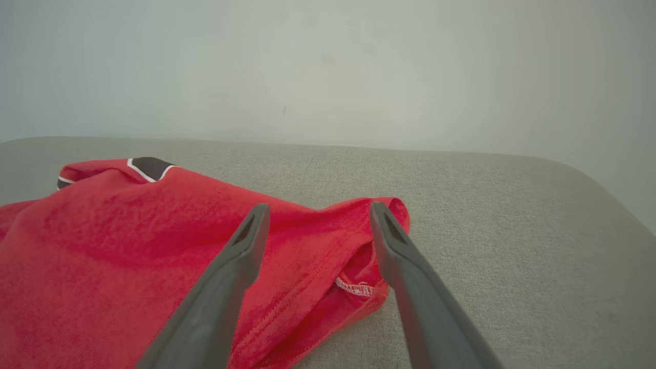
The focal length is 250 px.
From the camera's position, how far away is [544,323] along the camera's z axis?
16.6cm

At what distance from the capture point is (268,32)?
16.59 inches

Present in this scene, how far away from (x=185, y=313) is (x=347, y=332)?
5.01 inches

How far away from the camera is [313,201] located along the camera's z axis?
0.265m

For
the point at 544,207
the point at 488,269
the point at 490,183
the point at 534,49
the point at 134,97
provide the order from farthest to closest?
the point at 134,97, the point at 534,49, the point at 490,183, the point at 544,207, the point at 488,269

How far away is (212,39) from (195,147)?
21.0cm

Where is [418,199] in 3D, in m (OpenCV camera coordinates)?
(0.094, -0.005, 0.265)

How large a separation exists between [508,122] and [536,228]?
312mm

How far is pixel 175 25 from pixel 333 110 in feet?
1.046

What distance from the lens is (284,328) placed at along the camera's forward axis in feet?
0.501

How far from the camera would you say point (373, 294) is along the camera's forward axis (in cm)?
15.9

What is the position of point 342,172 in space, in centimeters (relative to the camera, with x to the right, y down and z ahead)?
(1.5, -3.9, 31.1)

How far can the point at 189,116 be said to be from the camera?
535 mm

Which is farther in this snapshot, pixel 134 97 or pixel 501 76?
pixel 134 97

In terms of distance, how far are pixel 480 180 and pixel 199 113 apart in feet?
1.767

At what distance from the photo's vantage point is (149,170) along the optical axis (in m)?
0.177

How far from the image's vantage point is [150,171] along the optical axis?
17.6 centimetres

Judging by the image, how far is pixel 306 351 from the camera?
14.8 cm

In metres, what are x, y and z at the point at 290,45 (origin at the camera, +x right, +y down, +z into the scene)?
(-0.067, -0.274, 0.428)

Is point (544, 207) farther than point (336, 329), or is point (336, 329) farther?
point (544, 207)

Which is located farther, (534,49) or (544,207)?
(534,49)

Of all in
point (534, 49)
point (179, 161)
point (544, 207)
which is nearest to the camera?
point (544, 207)

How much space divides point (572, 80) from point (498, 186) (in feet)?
0.991
